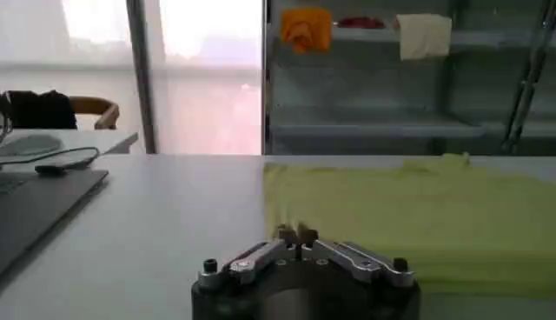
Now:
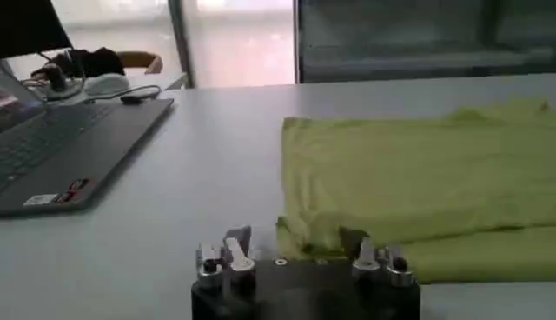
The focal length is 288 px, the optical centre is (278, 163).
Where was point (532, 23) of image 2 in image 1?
[480, 99]
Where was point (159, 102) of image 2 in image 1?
[87, 175]
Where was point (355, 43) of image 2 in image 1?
[322, 105]
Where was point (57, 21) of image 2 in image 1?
out of view
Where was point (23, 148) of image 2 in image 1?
out of view
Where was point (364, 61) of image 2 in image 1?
[332, 124]
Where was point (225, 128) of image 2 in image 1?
[165, 220]
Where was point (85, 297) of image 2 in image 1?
out of view
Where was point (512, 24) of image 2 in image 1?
[464, 98]
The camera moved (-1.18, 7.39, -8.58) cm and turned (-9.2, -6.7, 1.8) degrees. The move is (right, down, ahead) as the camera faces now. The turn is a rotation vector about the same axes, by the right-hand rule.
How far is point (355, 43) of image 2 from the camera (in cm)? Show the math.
Same point in image 1: (322, 105)
Lens distortion: small
With the camera's turn undone = (322, 105) rotated by (9.2, 6.7, -1.8) degrees = (358, 51)
Disparity in y = 51 - 43 = 8 px, too small to triangulate
Depth ≈ 148.5 cm
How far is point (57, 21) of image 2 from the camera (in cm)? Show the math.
Same point in image 1: out of view, so can't triangulate
Depth ≈ 82.3 cm
